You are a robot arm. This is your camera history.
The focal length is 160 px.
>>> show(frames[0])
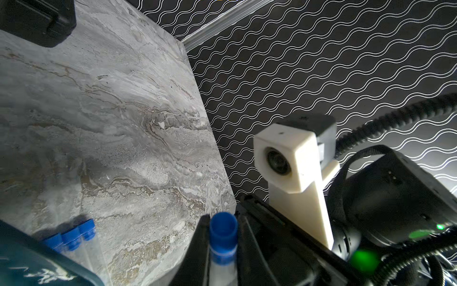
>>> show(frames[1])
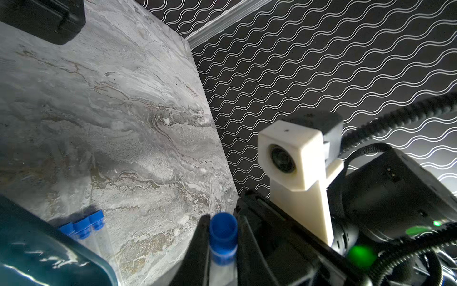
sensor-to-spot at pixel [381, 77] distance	510 millimeters
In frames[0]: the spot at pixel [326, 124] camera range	101 millimeters
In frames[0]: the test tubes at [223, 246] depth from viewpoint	74 millimeters
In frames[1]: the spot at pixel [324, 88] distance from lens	566 millimeters
